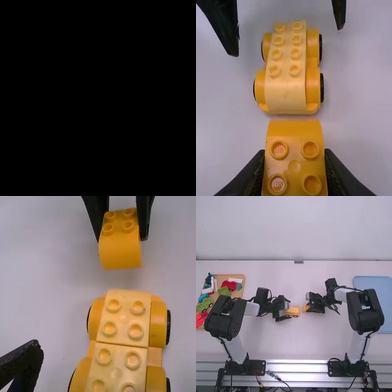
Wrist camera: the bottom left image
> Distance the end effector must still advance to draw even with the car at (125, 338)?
about 1.0 cm
